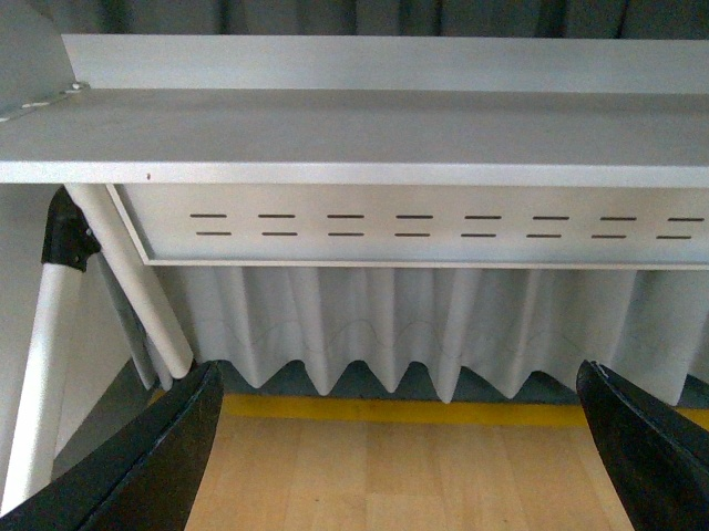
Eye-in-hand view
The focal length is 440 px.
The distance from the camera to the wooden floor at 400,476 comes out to 28.4 inches.
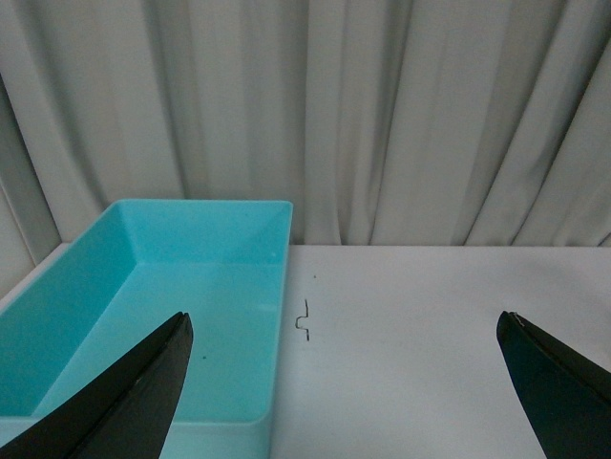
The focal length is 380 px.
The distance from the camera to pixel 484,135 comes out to 20.1 inches.
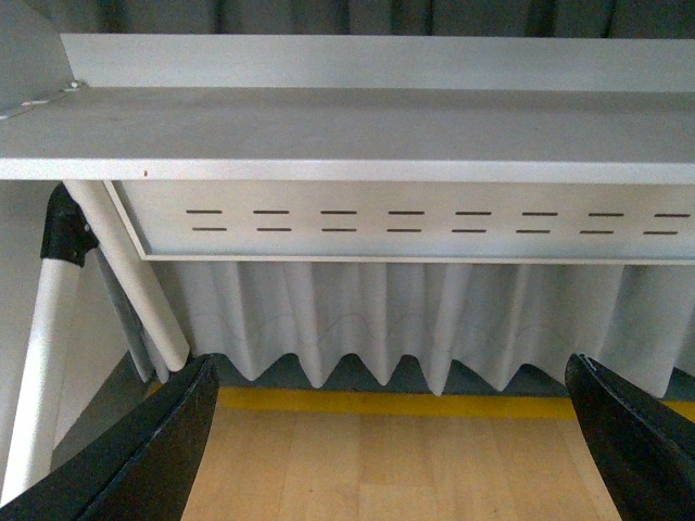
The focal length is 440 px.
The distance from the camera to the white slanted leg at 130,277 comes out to 23.1 inches.
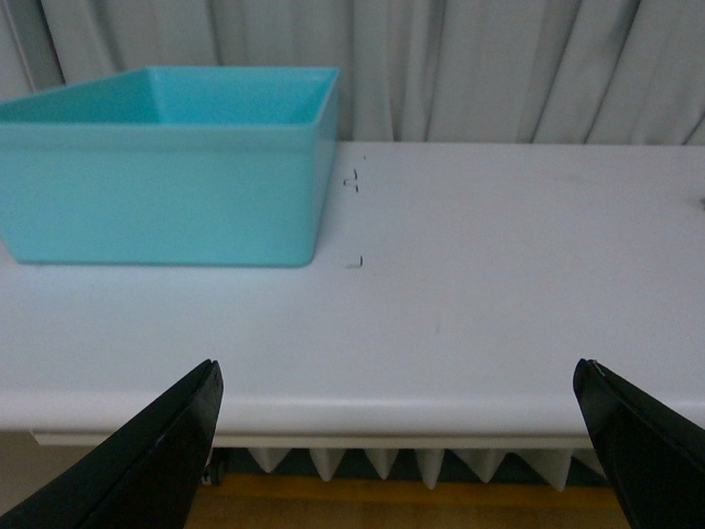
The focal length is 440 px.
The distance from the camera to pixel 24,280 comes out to 13.8 inches.
